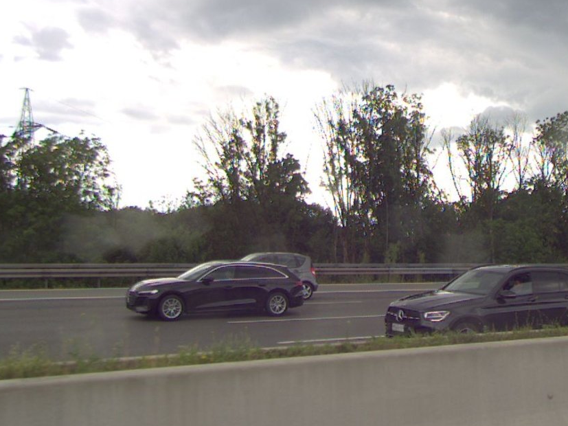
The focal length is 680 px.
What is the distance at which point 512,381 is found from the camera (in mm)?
4310

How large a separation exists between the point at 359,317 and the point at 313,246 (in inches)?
2108

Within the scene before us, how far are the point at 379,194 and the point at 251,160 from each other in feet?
52.4

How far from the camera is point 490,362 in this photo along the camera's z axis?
4.22m

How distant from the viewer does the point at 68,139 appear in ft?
221

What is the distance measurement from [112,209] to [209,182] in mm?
16942

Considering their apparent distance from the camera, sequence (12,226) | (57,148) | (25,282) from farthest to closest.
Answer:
(57,148) > (12,226) > (25,282)

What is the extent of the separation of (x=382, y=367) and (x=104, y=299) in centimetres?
1760

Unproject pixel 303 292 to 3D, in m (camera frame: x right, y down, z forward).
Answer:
(0.56, 2.14, 18.85)

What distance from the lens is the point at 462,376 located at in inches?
163

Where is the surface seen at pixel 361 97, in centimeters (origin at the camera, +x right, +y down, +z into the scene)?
(927, -1298, 7951)

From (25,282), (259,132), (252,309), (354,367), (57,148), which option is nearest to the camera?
(354,367)

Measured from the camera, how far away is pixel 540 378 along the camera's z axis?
4398 millimetres

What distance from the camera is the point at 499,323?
31.5 feet

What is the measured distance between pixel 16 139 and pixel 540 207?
54277mm

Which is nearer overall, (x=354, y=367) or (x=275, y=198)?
(x=354, y=367)

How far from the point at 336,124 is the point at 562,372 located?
57.7m

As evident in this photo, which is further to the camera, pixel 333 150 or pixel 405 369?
pixel 333 150

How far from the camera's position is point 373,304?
20.0 metres

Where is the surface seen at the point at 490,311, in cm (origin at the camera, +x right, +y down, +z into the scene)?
(377, 173, 1202)

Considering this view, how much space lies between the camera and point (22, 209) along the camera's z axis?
58.0 m

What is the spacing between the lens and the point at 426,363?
403cm
